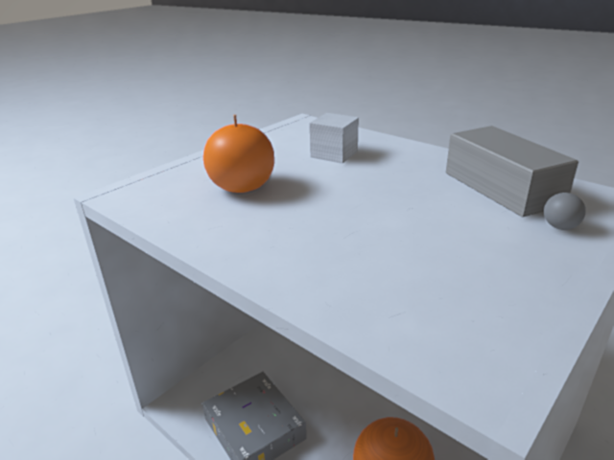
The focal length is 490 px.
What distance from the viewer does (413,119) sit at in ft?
4.86

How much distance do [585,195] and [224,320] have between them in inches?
16.69

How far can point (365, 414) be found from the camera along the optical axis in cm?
54.4

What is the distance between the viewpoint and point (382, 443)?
1.430 ft

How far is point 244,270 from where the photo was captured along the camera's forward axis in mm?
329

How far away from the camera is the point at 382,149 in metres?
0.51

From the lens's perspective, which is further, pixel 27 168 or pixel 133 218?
pixel 27 168

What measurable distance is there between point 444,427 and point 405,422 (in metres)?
0.25

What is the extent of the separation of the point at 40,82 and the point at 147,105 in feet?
2.21

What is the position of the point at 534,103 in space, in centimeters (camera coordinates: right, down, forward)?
(74.3, -41.4, 159.1)

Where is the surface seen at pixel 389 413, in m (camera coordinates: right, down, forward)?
(0.093, 0.205, 0.544)

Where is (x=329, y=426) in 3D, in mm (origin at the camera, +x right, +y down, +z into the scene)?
(25, 215, 531)

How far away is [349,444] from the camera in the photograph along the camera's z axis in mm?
512

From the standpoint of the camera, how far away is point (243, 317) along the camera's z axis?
64.7cm

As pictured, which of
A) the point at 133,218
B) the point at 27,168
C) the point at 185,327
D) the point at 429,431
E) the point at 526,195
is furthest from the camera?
the point at 27,168

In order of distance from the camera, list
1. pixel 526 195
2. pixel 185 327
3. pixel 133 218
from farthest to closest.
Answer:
pixel 185 327 > pixel 133 218 > pixel 526 195

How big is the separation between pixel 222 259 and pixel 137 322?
22.3 centimetres

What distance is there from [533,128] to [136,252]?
1.24 m

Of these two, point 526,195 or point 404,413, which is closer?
point 526,195

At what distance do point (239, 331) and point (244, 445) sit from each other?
18.7 centimetres

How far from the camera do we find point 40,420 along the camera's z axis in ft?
1.85

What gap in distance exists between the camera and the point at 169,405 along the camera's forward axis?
22.11 inches
